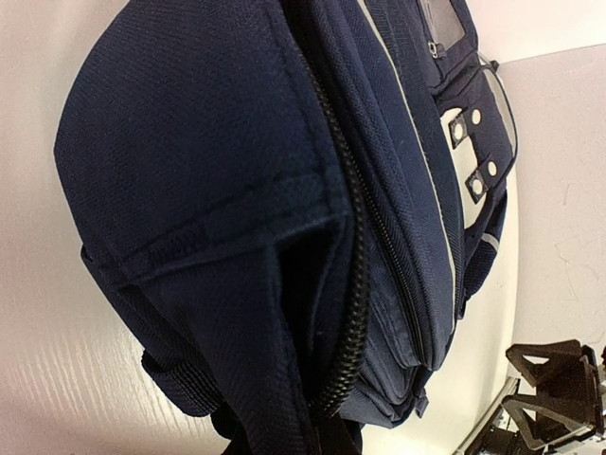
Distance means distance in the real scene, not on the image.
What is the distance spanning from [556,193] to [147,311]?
29.10 inches

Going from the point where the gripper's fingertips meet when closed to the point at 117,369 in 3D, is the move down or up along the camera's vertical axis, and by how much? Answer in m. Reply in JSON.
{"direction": "down", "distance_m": 0.027}

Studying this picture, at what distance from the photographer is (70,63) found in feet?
0.415

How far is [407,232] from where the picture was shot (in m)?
0.099

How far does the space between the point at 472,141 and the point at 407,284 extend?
22.2 centimetres

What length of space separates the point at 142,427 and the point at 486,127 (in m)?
0.366

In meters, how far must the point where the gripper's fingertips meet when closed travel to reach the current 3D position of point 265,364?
0.042

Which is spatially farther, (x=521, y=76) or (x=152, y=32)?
(x=521, y=76)

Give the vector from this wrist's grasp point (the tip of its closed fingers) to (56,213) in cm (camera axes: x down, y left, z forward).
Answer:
(-5.6, 11.6, 3.4)

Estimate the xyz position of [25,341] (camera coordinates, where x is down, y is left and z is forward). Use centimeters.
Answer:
(5.9, 13.4, 11.3)

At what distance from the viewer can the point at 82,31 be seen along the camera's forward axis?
128 millimetres

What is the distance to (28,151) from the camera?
0.384ft

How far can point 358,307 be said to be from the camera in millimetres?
62

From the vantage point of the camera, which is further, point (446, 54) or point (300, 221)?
point (446, 54)

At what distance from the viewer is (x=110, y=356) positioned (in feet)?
0.461

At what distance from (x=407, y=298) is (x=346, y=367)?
5.6 cm

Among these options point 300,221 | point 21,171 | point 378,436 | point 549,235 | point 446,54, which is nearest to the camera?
point 300,221

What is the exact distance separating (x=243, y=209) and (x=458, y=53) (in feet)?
0.977

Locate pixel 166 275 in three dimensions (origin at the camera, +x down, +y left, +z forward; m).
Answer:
(0.013, 0.030, 0.071)

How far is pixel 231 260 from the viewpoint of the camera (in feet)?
0.204

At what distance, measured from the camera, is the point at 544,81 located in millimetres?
504

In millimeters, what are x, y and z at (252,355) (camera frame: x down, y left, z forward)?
(27, 9, 61)

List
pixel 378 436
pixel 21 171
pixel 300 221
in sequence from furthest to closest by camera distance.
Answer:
pixel 378 436
pixel 21 171
pixel 300 221

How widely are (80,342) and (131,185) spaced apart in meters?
0.115

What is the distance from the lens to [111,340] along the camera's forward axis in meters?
0.142

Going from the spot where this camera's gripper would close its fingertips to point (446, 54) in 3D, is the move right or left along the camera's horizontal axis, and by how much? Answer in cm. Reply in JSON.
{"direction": "right", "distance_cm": 13.8}

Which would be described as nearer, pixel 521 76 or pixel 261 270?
pixel 261 270
